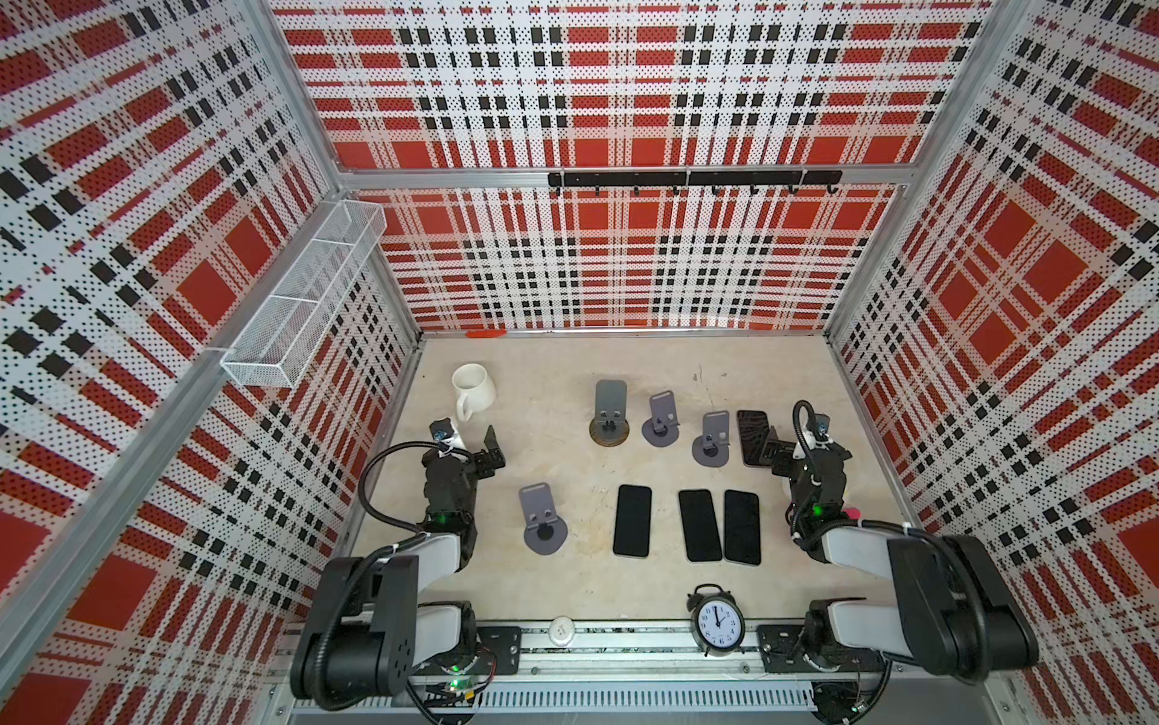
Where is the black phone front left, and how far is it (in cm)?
(631, 533), 87.6 cm
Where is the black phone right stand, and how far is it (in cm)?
(742, 521), 88.9 cm
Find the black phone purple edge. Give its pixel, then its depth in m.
(701, 533), 0.875 m
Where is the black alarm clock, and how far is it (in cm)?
(719, 625), 74.9 cm
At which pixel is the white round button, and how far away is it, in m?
(561, 629), 0.762 m
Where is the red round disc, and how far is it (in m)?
(477, 334), 1.298 m
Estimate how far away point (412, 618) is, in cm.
46.1
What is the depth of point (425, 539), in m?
0.60
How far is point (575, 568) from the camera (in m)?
0.84
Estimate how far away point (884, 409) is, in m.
1.06
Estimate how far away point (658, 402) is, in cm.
96.0
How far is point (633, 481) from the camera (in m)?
0.95
